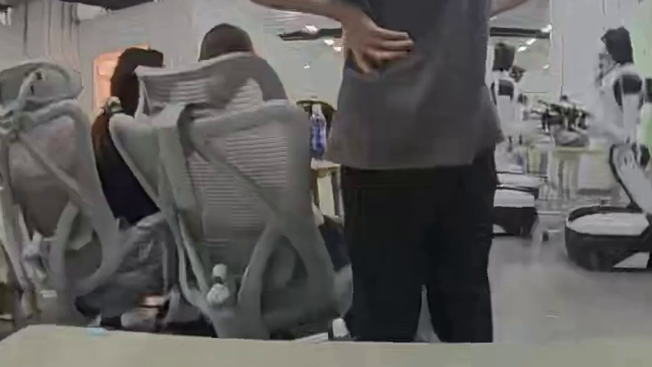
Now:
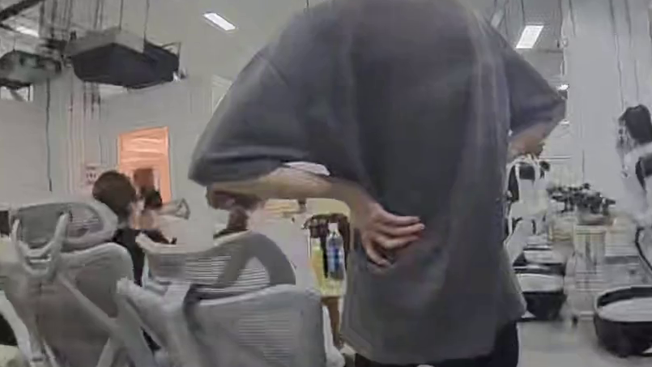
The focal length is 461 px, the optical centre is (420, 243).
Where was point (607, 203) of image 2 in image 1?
[583, 116]
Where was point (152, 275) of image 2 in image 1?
[148, 98]
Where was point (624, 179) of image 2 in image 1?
[602, 98]
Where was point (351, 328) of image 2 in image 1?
[337, 146]
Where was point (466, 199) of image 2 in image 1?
[453, 25]
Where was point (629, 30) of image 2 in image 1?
out of view
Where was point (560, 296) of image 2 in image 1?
[532, 213]
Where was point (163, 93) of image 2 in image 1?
[142, 14]
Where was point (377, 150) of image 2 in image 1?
out of view
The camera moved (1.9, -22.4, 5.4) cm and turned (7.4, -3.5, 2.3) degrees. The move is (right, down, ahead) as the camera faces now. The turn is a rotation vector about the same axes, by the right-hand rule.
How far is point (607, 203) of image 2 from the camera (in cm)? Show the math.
Same point in image 1: (583, 116)
Lens distortion: too large to triangulate
Estimated depth: about 255.1 cm
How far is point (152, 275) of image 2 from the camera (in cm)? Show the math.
Same point in image 1: (148, 98)
Lens distortion: too large to triangulate
Estimated depth: about 85.4 cm
